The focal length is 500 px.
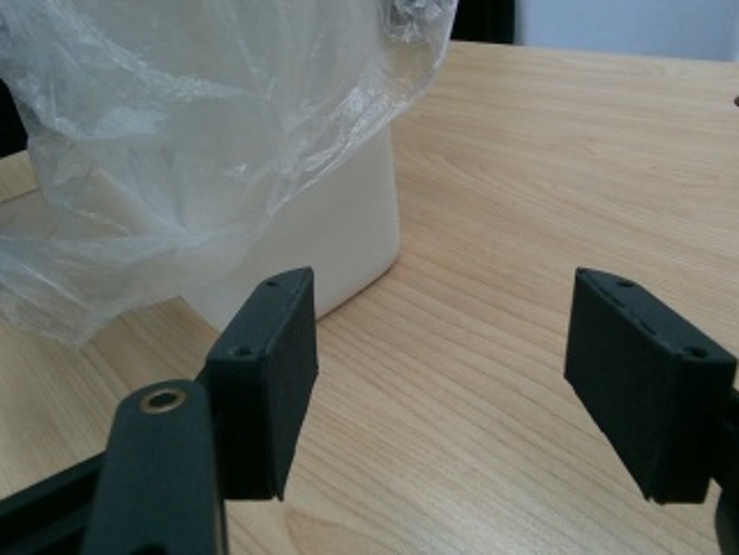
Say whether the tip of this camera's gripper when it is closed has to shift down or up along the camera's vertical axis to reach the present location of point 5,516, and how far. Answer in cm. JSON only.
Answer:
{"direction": "down", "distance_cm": 2.0}

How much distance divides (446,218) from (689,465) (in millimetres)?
227

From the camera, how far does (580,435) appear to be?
16.6 cm

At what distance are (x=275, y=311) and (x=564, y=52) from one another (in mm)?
535

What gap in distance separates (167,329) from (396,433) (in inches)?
5.20

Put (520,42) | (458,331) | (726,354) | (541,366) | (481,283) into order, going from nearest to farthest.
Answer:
(726,354), (541,366), (458,331), (481,283), (520,42)

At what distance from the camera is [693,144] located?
0.312m

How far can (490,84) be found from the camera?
0.463 metres

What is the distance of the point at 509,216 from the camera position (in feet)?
0.921

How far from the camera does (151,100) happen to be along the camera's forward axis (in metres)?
0.151

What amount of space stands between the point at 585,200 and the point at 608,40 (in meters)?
1.690

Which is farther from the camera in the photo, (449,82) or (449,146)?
(449,82)

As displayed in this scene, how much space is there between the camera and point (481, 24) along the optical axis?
158.2 cm

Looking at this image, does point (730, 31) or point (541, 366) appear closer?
point (541, 366)

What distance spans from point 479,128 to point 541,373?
0.817 ft

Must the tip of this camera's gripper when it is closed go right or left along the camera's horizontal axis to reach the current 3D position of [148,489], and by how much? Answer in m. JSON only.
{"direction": "left", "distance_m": 0.038}

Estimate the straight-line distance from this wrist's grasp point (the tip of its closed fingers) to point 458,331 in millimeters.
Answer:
107

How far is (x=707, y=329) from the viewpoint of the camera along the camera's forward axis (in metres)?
0.192

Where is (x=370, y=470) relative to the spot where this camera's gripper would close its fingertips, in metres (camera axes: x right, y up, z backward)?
(-0.015, -0.057, -0.059)

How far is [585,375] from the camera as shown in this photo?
0.092 metres

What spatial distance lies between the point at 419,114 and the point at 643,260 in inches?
9.95

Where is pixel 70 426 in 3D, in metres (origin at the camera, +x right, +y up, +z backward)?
(-0.122, -0.061, -0.211)

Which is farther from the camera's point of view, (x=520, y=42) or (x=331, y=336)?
(x=520, y=42)

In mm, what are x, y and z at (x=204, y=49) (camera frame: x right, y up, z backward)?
(-48, 66, -148)

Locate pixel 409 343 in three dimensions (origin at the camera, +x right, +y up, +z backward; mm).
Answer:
(18, -28, -215)

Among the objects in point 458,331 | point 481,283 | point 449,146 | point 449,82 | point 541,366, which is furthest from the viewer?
point 449,82

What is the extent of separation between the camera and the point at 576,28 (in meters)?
1.670
